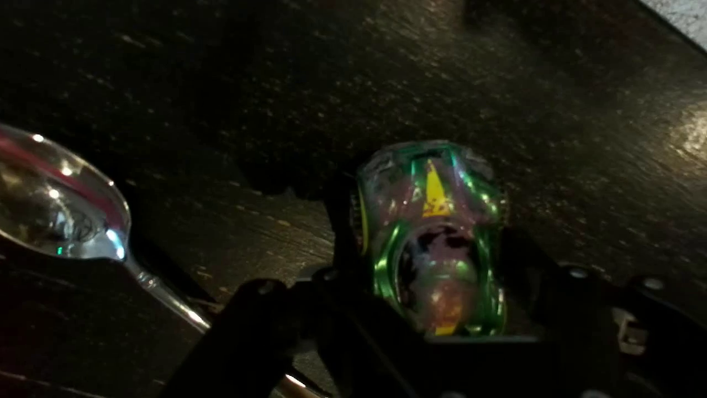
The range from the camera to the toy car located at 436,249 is 13.5 centimeters.
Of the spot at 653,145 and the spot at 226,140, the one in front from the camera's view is the spot at 226,140.
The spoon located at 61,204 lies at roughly 15.0 centimeters from the camera.
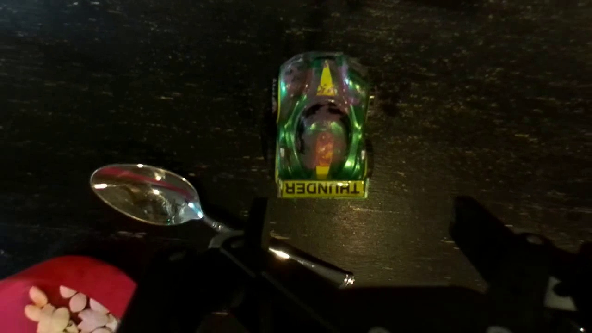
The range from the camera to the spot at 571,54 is 20.9 centimeters.
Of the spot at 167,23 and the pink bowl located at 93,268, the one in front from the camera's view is the spot at 167,23.
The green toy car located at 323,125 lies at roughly 16.4 centimeters from the camera.
